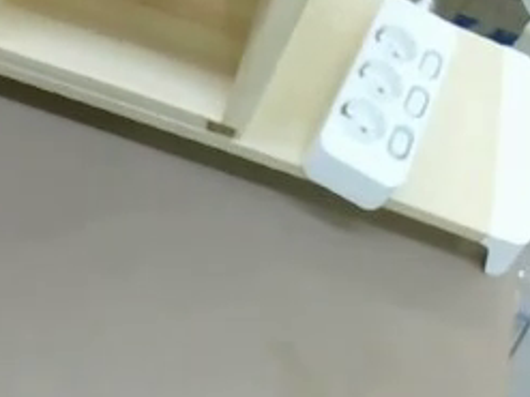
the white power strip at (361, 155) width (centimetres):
7.0
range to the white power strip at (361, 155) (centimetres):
53.1
